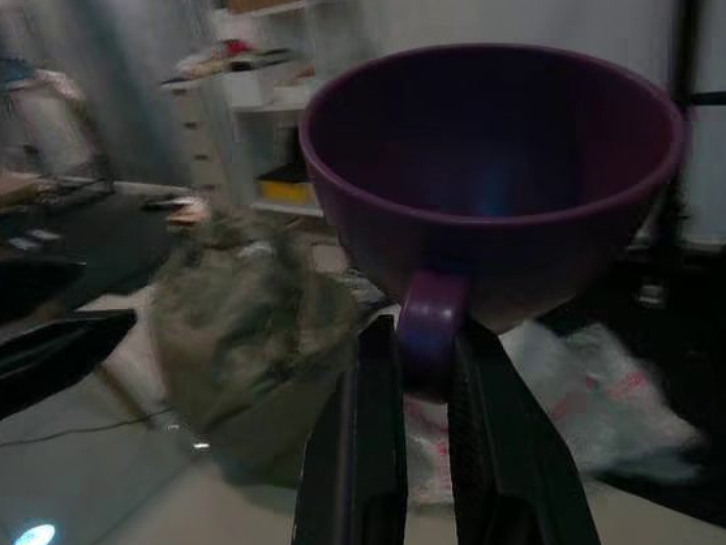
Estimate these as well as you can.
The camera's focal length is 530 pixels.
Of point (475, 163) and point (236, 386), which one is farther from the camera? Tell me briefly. point (236, 386)
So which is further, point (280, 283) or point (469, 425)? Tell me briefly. It would be point (280, 283).
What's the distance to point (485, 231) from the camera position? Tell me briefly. Around 0.099 m.
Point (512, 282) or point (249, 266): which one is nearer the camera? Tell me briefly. Point (512, 282) is closer to the camera.
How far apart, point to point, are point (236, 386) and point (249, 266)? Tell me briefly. About 0.239 m.
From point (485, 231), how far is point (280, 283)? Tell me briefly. Approximately 0.946 m.
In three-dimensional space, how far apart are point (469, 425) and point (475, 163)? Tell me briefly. ~0.111 m
